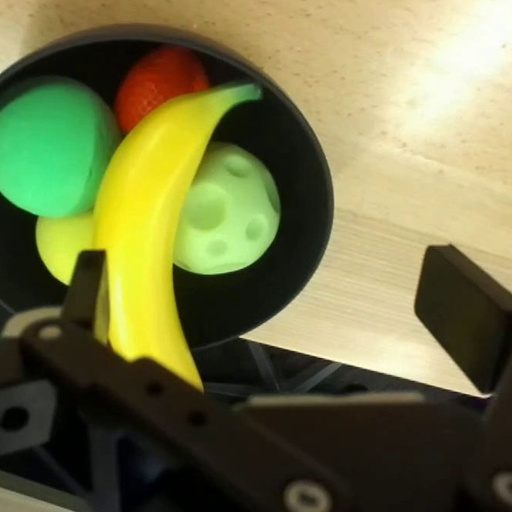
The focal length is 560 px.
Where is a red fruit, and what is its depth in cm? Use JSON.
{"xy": [167, 75], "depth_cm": 23.5}
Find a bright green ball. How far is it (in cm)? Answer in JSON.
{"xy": [51, 138], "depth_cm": 22.8}
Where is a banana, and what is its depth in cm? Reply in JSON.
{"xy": [160, 152], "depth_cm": 21.3}
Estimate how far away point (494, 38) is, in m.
0.254
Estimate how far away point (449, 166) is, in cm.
29.7
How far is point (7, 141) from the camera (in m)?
0.229
